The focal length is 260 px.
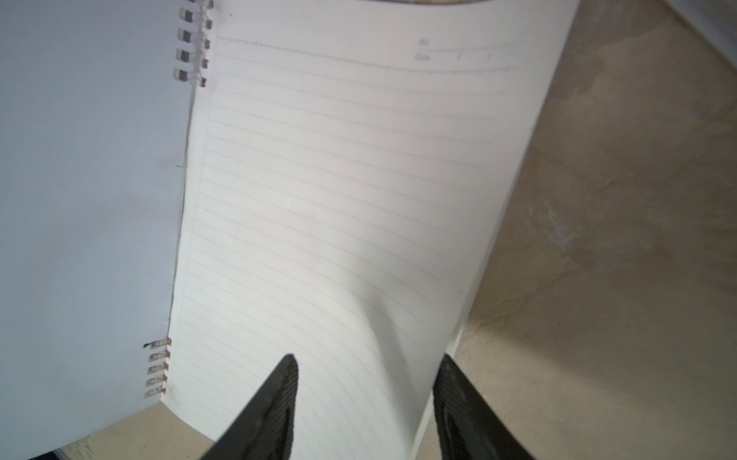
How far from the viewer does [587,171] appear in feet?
0.341

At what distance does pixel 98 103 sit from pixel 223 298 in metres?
0.110

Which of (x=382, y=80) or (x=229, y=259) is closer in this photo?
(x=382, y=80)

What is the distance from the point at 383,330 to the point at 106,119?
0.547ft

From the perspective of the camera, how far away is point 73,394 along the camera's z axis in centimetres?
15.8

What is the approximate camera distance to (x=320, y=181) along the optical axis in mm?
131

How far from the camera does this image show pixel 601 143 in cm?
10.2

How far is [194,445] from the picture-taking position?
19.4cm

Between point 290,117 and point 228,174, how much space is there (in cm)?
4.8

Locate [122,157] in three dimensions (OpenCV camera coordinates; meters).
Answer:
(-0.125, -0.034, 0.133)

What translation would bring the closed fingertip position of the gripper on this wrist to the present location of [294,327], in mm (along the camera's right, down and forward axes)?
(-40, 3, 53)

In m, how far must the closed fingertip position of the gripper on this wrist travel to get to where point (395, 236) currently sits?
0.056

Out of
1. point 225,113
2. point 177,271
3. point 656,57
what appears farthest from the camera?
point 177,271

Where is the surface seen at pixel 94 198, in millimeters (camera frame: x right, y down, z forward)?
(-139, -14, 133)

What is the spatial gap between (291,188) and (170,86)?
0.258 ft

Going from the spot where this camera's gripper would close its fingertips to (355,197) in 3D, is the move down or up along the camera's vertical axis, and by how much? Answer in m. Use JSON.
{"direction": "up", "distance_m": 0.064}

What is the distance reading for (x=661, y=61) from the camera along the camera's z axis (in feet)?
0.309

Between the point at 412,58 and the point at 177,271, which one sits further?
the point at 177,271

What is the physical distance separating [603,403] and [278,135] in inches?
7.38

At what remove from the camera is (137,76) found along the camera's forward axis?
126mm

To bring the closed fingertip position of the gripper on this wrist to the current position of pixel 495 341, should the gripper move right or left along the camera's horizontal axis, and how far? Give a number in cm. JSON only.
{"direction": "right", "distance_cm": 6.1}

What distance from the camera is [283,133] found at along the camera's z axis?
13.5 centimetres

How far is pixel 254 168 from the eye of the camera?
0.464 feet

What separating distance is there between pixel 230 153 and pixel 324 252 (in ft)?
0.246

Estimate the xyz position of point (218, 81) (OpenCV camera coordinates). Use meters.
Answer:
(-0.078, -0.074, 0.139)

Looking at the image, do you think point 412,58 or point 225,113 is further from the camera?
point 225,113

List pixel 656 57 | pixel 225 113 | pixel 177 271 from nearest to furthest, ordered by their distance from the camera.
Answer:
pixel 656 57 → pixel 225 113 → pixel 177 271
